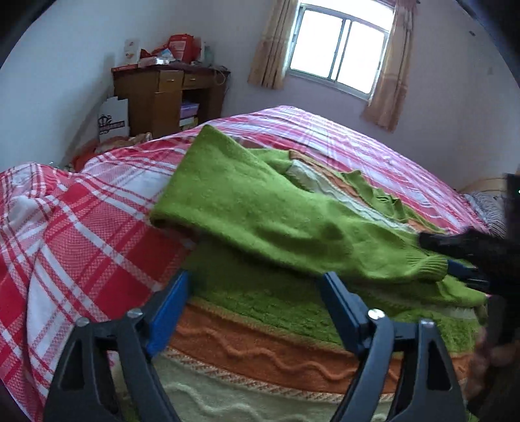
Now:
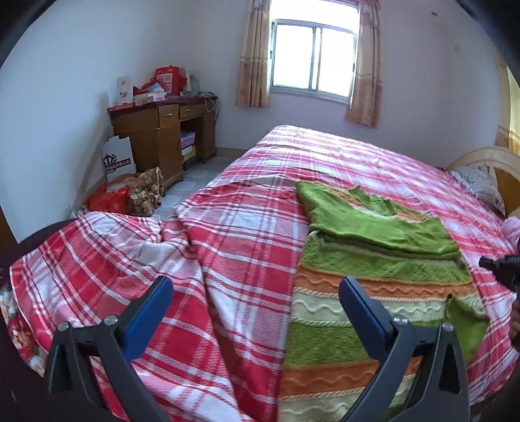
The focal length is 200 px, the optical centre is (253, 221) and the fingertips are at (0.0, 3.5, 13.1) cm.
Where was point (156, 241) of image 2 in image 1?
[33, 196]
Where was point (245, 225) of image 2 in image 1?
[139, 189]
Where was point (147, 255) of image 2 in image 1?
[13, 211]
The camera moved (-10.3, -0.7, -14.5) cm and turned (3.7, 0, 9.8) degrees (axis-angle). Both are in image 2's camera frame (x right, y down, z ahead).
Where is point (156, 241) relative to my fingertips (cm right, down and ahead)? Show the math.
Match in image 1: (33, 196)
Lens distortion: too large to triangulate
Estimated depth: about 26.2 cm
Right of the camera: about -14.0 cm
Down from the camera: about 2.8 cm
Offset = (right, down, depth) - fingertips = (-14.0, 2.8, 26.2) - (0.0, 3.5, 13.1) = (-14.0, -0.7, 13.1) cm
Between the fingers? no
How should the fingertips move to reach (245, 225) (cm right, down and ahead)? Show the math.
Match in image 1: (139, 189)
Lens distortion: too large to triangulate
Estimated depth: about 31.8 cm
Right of the camera = (x - centre x) * depth / focal length = (245 - 253) * 31.8 / 200 = -1.3 cm
Down from the camera = (y - centre y) * depth / focal length = (225 - 221) * 31.8 / 200 = 0.6 cm
Offset = (right, down, depth) - fingertips = (-1.3, 0.6, 31.8) - (0.0, 3.5, 13.1) = (-1.3, -2.9, 18.7) cm
Between the fingers? no
